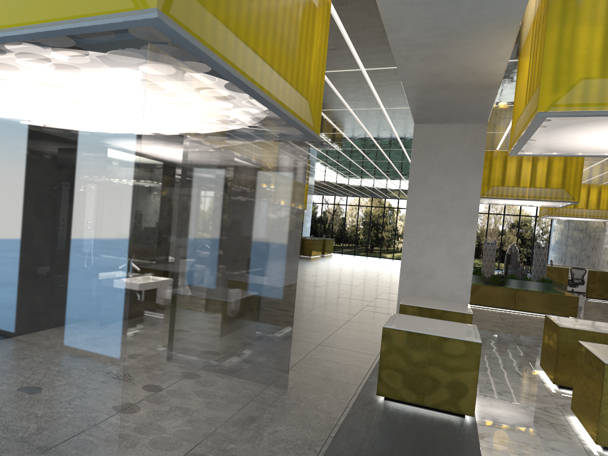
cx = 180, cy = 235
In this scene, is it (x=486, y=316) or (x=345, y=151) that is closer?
(x=486, y=316)

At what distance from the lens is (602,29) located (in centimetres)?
591

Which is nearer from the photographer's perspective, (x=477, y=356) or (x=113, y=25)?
(x=113, y=25)

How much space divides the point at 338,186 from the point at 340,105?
28.0 metres

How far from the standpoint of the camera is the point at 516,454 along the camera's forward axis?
614 cm

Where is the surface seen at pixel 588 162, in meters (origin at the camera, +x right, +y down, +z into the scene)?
(15.77, -2.84, 19.61)

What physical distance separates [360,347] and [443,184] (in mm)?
4795

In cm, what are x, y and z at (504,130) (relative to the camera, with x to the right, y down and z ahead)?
(973, -316, 1519)

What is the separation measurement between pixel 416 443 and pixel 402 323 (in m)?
2.13

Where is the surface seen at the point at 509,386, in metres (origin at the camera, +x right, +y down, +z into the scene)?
(5.86, 2.69, 9.04)

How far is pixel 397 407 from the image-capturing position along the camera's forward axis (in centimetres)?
746

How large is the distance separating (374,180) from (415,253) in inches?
868

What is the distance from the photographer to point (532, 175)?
18.2 m

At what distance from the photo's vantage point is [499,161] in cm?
1873

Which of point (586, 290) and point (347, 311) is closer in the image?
point (347, 311)

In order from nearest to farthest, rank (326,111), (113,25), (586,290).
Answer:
1. (113,25)
2. (326,111)
3. (586,290)

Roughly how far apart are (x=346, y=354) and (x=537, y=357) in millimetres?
4906

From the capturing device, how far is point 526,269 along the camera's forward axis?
2015cm

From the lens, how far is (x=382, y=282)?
25950 mm

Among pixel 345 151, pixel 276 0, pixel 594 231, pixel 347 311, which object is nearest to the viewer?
pixel 276 0

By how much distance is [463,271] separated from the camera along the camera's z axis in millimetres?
12390

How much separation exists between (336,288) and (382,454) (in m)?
16.5

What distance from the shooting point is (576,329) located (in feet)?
29.2
